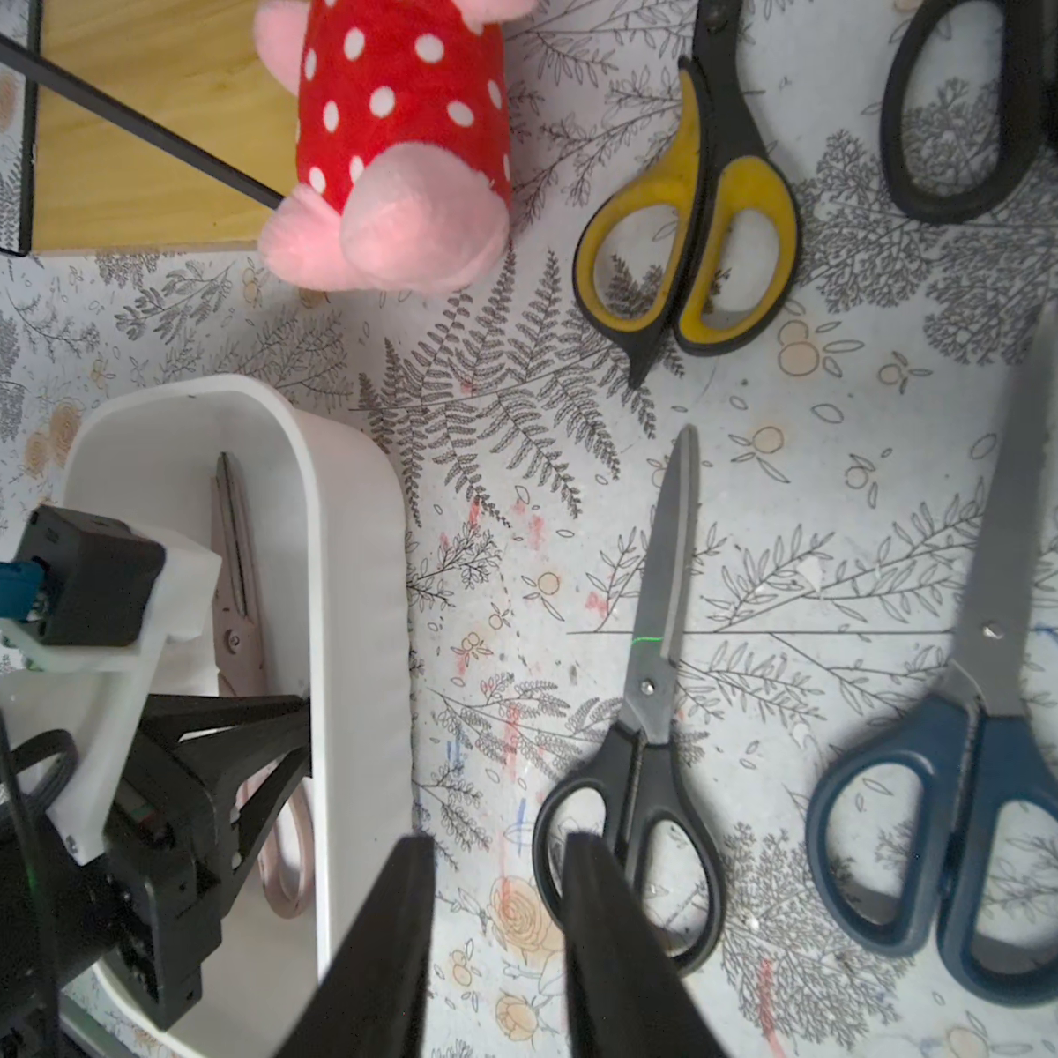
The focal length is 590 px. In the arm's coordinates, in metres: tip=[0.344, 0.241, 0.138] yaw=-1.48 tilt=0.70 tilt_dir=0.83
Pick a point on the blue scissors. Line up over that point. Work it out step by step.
Blue scissors: pixel (960, 740)
Spot straight below the gripper: (675, 702)
Gap right in the picture ≈ 0.075 m
Gap up in the picture ≈ 0.000 m
Picture right, in the arm's axes = (cos(yaw), sin(yaw)) = (cos(-1.48), sin(-1.48)) = (0.091, -0.996)
Picture up, in the arm's axes = (-sin(yaw), cos(yaw)) = (0.996, 0.091)
Move = gap right · picture right + gap up · picture up = 0.075 · (0.091, -0.996) + 0.000 · (0.996, 0.091) = (0.007, -0.075) m
New position = tip + move = (0.344, 0.241) + (0.007, -0.075) = (0.351, 0.166) m
Distance to move = √(0.007² + (-0.075)²) = 0.075 m
Lined up before the move (within 0.02 m)? 0.075 ≥ 0.02, so no
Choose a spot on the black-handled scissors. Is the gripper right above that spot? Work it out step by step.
Black-handled scissors: pixel (631, 773)
Spot straight below the gripper: (675, 702)
Gap right in the picture ≈ -0.015 m
Gap up in the picture ≈ -0.025 m
Picture right, in the arm's axes = (cos(yaw), sin(yaw)) = (cos(-1.48), sin(-1.48)) = (0.091, -0.996)
Picture up, in the arm's axes = (-sin(yaw), cos(yaw)) = (0.996, 0.091)
Move = gap right · picture right + gap up · picture up = -0.015 · (0.091, -0.996) + (-0.025) · (0.996, 0.091) = (-0.026, 0.013) m
New position = tip + move = (0.344, 0.241) + (-0.026, 0.013) = (0.318, 0.254) m
Distance to move = √((-0.026)² + 0.013²) = 0.029 m
Lined up (within 0.02 m)? 0.029 ≥ 0.02, so no
